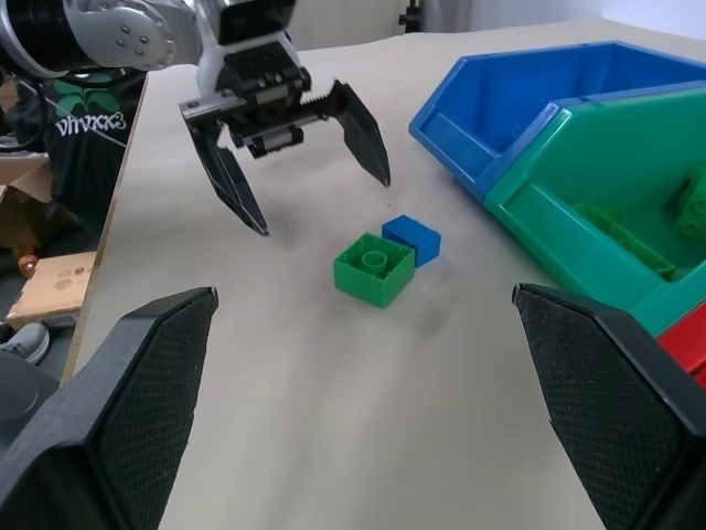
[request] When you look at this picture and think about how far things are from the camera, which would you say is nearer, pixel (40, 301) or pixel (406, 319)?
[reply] Pixel (406, 319)
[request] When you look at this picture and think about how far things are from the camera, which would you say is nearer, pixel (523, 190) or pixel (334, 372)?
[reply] Pixel (334, 372)
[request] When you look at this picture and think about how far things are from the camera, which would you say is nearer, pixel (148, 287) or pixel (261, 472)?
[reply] Pixel (261, 472)
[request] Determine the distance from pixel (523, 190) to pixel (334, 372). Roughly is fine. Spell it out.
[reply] Fourteen centimetres
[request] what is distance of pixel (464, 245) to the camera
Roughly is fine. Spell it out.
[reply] Twenty-six centimetres
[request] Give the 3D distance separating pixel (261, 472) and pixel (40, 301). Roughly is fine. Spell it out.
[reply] One hundred twenty-six centimetres
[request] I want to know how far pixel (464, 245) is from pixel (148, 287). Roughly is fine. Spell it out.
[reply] Nineteen centimetres
